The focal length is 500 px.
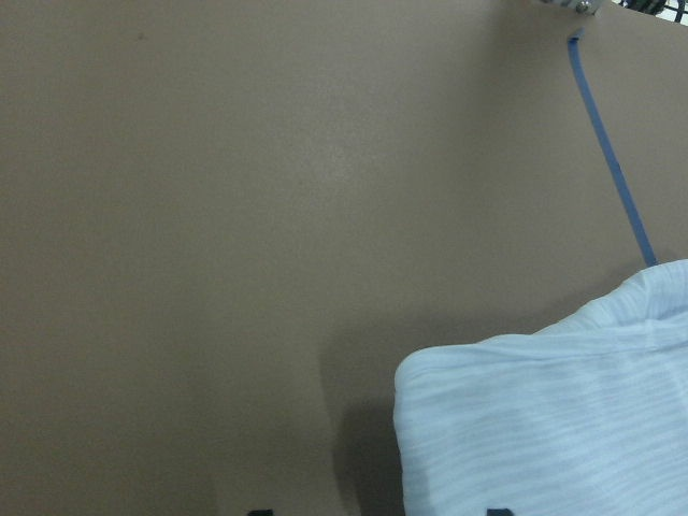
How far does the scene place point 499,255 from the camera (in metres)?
0.252

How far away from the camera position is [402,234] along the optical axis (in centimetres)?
23.6

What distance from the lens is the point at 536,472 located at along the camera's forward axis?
7.28 inches

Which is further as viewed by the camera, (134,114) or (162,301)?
(134,114)

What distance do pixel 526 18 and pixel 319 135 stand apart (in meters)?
0.204

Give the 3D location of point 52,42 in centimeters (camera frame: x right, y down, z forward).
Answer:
(-12.5, -9.3, 21.2)

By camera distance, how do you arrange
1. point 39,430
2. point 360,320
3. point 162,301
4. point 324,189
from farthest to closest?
point 324,189 → point 360,320 → point 162,301 → point 39,430

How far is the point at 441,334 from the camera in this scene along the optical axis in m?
0.222

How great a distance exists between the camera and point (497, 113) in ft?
0.967

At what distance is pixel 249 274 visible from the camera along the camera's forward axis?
0.660 feet

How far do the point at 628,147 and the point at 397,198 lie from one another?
18.7 cm

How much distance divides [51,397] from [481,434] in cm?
14.5

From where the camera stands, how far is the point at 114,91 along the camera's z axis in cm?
21.3

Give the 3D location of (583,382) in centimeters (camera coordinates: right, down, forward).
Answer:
(10.1, 5.1, 21.1)

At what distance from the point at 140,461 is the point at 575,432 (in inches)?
6.47

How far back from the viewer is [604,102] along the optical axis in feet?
1.114

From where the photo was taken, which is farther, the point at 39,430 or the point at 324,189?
the point at 324,189

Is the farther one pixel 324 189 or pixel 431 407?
pixel 324 189

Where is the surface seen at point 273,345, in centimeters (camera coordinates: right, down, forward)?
(-2.7, 3.3, 19.3)

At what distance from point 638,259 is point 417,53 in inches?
6.90

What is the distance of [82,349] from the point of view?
16.9 cm

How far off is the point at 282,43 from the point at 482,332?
6.93 inches

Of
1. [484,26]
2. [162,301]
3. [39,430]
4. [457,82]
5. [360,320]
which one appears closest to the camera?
[39,430]
